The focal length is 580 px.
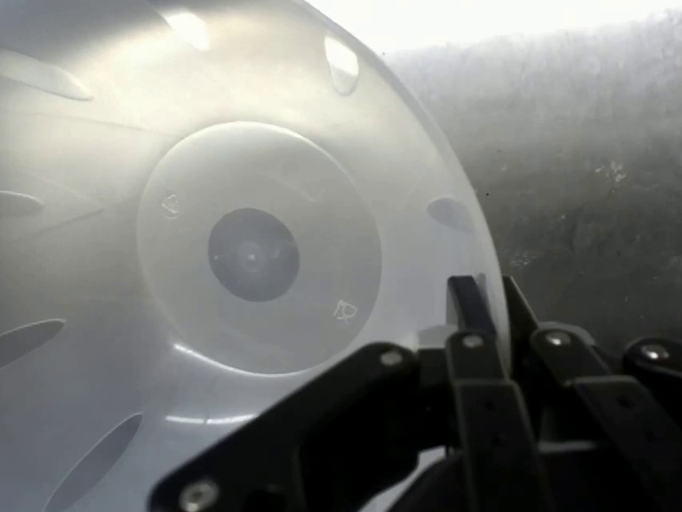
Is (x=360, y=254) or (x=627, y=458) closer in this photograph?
(x=627, y=458)

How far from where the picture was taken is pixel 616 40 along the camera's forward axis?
21.4 cm

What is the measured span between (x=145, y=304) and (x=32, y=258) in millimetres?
45

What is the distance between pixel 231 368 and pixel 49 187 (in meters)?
0.099

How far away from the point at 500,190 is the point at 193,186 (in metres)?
0.122

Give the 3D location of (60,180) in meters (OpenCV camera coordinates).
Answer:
(-0.104, -0.028, 0.225)

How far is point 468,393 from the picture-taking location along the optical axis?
9.6cm

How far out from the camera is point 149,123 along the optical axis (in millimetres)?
222

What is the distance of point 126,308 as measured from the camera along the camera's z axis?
0.802 ft

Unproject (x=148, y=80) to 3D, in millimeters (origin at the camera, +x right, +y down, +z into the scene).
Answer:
(-66, -61, 205)

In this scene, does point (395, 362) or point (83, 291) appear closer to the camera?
point (395, 362)

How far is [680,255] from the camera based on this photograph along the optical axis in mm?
216

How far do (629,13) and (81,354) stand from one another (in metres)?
0.247

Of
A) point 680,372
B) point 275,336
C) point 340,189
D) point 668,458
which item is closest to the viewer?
point 668,458

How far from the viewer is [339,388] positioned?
0.358 ft

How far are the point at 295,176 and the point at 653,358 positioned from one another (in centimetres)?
14.6

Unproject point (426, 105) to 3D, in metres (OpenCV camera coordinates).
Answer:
(0.035, -0.062, 0.238)

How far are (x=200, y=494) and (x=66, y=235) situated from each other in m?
0.175

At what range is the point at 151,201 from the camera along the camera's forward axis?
239 mm

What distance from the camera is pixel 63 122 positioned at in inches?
8.36

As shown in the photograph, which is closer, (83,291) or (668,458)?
(668,458)

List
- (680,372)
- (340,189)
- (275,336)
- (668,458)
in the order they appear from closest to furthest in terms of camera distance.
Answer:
(668,458), (680,372), (340,189), (275,336)

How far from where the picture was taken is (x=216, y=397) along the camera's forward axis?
0.245 meters
